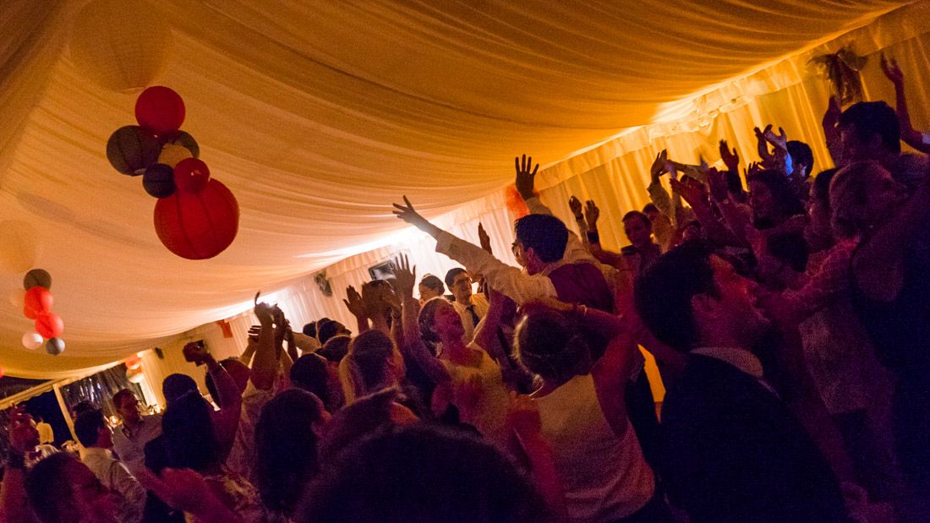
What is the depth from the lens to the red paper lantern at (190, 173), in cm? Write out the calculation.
Edge pixels: (173, 175), (210, 175)
Real size parallel to the image plane ≈ 16.3 cm
Size in pixels = 210 − 173 = 37 px
Focal length ≈ 670 px
Distance = focal length × real size / size in pixels = 670 × 16.3 / 37 = 295.2 cm
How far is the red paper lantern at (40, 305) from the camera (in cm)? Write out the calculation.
Edge pixels: (34, 286), (34, 319)
Real size parallel to the image plane ≈ 28.5 cm
Size in pixels = 319 − 286 = 33 px
Distance = focal length × real size / size in pixels = 670 × 28.5 / 33 = 578.6 cm
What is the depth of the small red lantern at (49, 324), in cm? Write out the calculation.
Edge pixels: (34, 325), (63, 325)
Real size parallel to the image plane ≈ 26.4 cm
Size in pixels = 63 − 34 = 29 px
Distance = focal length × real size / size in pixels = 670 × 26.4 / 29 = 609.9 cm
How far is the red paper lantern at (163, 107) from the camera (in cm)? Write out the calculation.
Edge pixels: (134, 111), (186, 111)
Real size parallel to the image plane ≈ 24.0 cm
Size in pixels = 186 − 134 = 52 px
Distance = focal length × real size / size in pixels = 670 × 24.0 / 52 = 309.2 cm
